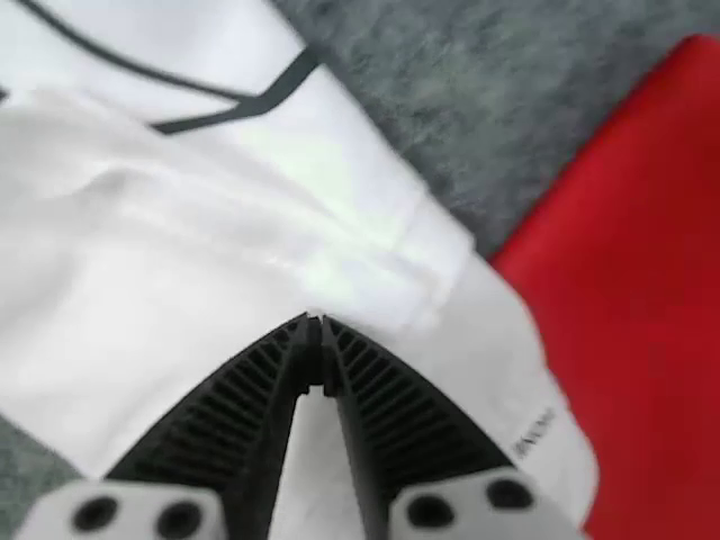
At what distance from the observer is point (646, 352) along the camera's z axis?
0.15 metres

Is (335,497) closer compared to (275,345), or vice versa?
(275,345)

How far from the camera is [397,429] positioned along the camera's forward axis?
0.307 ft

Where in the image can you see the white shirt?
(226, 259)

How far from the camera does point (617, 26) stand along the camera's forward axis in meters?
0.12

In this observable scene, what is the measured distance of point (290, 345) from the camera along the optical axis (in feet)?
0.38

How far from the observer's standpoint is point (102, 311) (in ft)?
0.41

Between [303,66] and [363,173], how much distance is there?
2.9 centimetres

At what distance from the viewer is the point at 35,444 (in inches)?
5.51

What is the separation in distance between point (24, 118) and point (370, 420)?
9.8 cm

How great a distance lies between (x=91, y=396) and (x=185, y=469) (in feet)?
0.20

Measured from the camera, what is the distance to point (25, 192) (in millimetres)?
118

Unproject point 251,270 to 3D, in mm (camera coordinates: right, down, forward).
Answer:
(-25, 2, 125)

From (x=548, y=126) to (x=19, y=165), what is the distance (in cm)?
12.6

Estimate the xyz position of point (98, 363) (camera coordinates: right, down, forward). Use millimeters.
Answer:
(-64, 25, 128)

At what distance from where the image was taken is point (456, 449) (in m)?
0.09

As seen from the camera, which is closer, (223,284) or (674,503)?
(223,284)

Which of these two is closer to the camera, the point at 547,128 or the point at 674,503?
the point at 547,128
